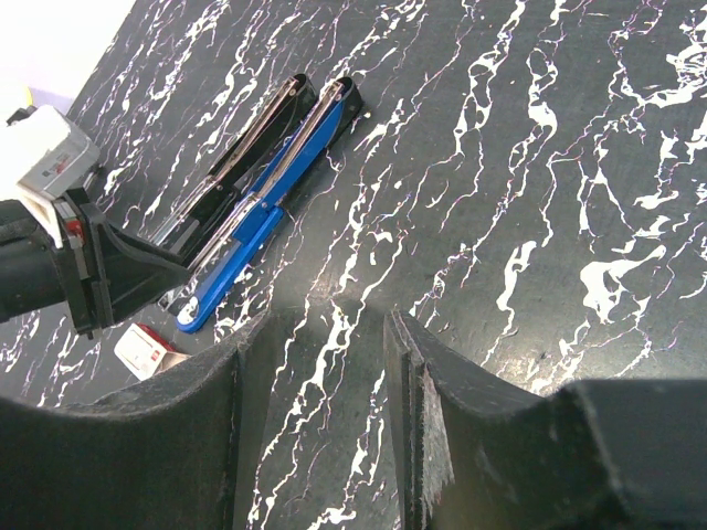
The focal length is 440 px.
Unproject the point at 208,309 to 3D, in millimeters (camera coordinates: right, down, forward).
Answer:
(-139, 39, 412)

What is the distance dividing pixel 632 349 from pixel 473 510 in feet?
0.759

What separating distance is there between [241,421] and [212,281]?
327 millimetres

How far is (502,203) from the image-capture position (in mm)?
319

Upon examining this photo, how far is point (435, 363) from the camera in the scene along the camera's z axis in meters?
0.094

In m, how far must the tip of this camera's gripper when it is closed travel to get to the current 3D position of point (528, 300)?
0.185

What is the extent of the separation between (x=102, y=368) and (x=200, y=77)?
15.34 inches

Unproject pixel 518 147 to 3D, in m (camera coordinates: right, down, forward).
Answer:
(0.125, -0.092, 0.328)

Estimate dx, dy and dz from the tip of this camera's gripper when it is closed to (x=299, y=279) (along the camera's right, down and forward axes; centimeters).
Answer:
(-4.0, -0.7, 23.3)

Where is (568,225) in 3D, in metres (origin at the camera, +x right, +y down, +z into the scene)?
(0.144, -0.029, 0.291)

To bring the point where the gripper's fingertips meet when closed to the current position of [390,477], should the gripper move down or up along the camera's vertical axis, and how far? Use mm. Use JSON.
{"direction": "down", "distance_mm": 122}

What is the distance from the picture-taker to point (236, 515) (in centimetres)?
10.0

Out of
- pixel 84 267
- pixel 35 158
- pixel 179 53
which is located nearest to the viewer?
pixel 35 158

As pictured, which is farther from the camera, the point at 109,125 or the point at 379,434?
the point at 109,125

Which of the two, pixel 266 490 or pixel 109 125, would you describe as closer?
pixel 266 490

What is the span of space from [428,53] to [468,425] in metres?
0.414

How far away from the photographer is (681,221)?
0.855 feet

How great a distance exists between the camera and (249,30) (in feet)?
1.862

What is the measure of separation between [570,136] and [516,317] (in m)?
0.140

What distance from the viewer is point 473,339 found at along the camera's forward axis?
0.294m

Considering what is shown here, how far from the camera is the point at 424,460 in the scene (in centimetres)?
9.2

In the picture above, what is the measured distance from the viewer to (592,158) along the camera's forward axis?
0.299m

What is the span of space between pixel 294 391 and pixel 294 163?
203 mm

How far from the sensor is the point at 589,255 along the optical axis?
0.913 ft

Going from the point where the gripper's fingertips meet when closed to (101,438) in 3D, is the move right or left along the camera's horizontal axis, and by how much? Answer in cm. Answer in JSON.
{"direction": "left", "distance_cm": 1.8}

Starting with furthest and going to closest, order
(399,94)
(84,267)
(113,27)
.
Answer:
(113,27) → (399,94) → (84,267)

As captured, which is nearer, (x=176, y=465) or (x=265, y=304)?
(x=176, y=465)
